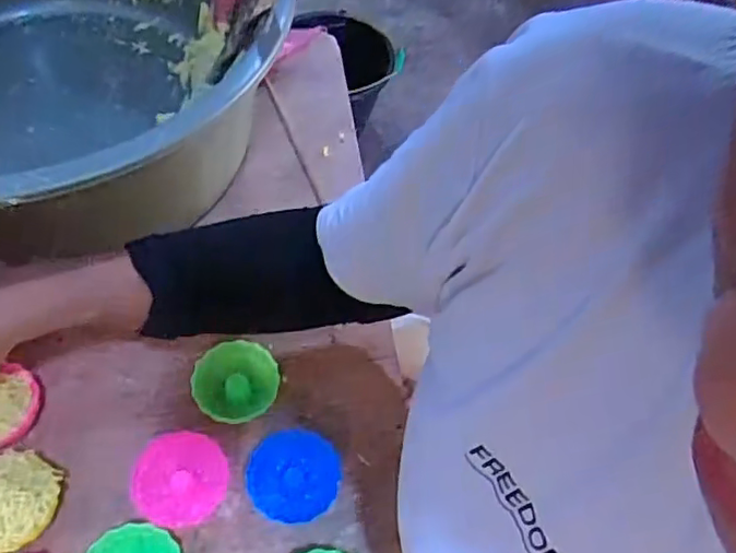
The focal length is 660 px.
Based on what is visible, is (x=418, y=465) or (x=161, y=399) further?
(x=161, y=399)

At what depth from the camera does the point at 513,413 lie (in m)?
0.263

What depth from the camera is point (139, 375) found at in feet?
1.618

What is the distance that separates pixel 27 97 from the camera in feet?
2.029

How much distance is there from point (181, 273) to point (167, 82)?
1.000ft

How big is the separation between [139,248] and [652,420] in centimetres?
30.8

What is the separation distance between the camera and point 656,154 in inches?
8.38

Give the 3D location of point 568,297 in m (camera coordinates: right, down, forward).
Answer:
(0.072, 0.008, 0.239)

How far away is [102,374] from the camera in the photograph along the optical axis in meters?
0.492

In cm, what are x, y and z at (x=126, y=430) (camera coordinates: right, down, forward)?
(-17.4, 11.0, 47.4)

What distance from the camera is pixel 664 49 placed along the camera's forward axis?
209 millimetres

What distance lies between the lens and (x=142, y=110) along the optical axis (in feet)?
2.036

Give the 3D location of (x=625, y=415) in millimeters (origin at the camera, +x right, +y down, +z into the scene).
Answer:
(91, 49, 234)

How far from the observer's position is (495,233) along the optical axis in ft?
0.825

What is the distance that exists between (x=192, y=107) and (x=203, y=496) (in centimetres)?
25.1

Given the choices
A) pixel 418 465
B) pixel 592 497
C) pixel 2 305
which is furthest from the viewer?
pixel 2 305

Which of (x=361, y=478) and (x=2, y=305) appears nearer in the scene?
(x=2, y=305)

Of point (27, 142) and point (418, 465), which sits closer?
point (418, 465)

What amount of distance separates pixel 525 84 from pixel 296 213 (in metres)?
0.232

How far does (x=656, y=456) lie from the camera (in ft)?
0.751

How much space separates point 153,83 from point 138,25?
8.9 cm

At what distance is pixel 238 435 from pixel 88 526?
0.370ft

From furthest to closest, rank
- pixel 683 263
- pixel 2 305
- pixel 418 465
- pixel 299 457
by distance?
pixel 299 457 → pixel 2 305 → pixel 418 465 → pixel 683 263
